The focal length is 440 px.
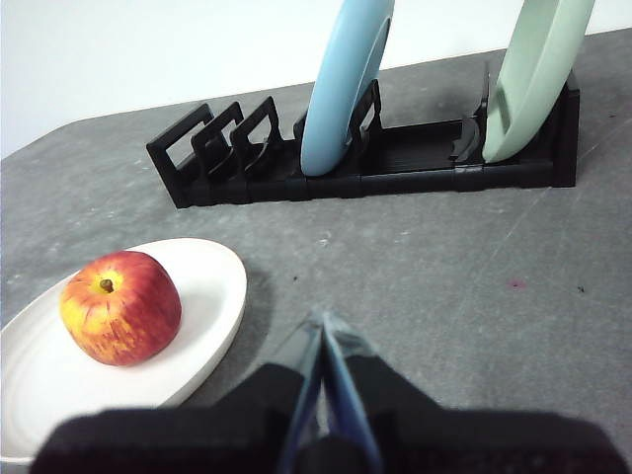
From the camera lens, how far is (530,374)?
23.4cm

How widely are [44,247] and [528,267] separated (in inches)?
19.51

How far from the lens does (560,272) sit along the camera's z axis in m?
0.286

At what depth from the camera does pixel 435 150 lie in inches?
17.90

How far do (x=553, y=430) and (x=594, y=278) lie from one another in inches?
10.21

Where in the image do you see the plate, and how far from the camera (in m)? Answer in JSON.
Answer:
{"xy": [213, 286], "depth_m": 0.361}

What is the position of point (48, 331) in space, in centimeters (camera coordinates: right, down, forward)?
(-22.1, 7.7, 35.9)

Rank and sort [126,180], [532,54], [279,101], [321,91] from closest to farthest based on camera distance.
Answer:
[321,91] → [532,54] → [126,180] → [279,101]

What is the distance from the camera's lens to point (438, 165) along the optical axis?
0.428 metres

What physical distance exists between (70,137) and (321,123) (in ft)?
2.422

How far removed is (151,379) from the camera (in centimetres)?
29.8

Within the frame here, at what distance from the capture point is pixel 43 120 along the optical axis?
39.93 inches

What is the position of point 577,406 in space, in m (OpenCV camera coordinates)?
(0.122, 0.082, 0.215)

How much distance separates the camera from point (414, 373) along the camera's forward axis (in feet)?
0.828

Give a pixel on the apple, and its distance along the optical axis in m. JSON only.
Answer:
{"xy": [120, 306], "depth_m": 0.278}

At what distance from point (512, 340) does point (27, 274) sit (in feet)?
1.526

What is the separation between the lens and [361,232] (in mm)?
376

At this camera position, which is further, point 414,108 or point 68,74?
point 68,74
